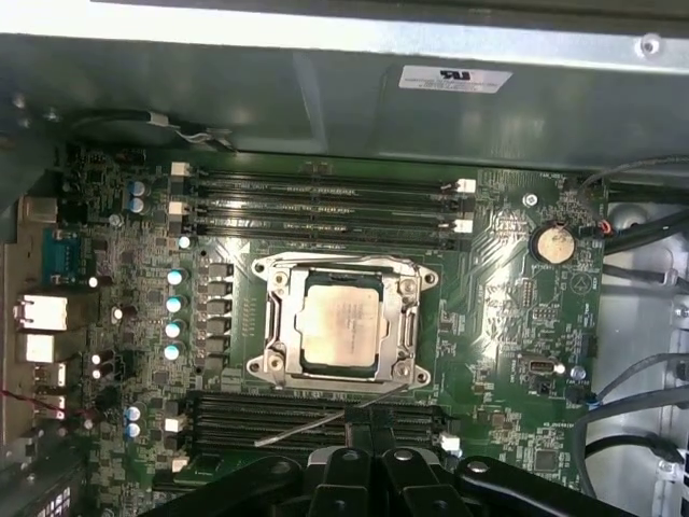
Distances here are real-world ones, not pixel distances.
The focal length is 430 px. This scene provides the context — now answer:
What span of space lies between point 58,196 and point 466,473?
235mm

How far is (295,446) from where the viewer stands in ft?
0.793

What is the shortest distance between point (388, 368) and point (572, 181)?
146 millimetres

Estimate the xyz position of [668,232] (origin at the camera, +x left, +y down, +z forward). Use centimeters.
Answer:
(-18.7, -1.8, 24.3)

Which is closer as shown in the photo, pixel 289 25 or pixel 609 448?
pixel 289 25

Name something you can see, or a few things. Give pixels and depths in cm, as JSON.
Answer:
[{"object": "motherboard", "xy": [507, 269], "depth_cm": 23.8}, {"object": "cpu", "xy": [341, 329], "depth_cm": 23.2}]

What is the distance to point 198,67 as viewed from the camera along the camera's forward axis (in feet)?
0.436

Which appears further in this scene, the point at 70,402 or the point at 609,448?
the point at 609,448

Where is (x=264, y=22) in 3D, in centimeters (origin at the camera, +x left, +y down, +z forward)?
(1.6, -4.9, 8.6)

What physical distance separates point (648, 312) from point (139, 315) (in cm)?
30.0

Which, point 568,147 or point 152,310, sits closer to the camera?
point 568,147

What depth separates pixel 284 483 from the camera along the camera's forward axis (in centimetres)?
10.2

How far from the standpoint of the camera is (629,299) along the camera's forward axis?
0.253 m

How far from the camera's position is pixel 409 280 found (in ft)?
0.762

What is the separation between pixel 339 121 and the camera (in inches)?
6.86

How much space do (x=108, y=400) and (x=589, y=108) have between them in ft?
0.872

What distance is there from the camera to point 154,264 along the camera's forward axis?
240 millimetres

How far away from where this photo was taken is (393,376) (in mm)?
236
